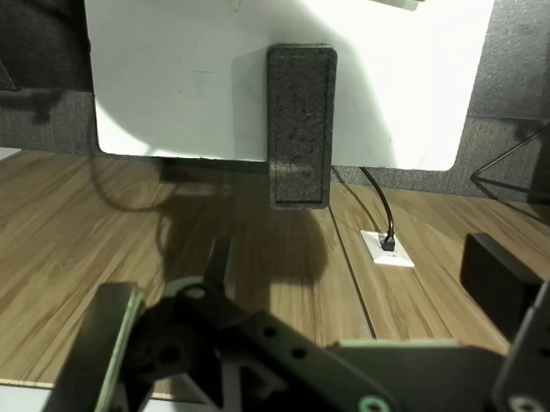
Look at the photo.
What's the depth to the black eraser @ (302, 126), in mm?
Around 329 mm.
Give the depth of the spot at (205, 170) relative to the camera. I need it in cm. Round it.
Depth: 134 cm.
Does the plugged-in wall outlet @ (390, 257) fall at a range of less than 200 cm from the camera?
Yes
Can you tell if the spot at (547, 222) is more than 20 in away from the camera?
Yes
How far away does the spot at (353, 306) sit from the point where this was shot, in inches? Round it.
I'd estimate 28 in.
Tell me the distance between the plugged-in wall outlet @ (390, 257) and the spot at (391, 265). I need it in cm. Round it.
Around 4 cm.
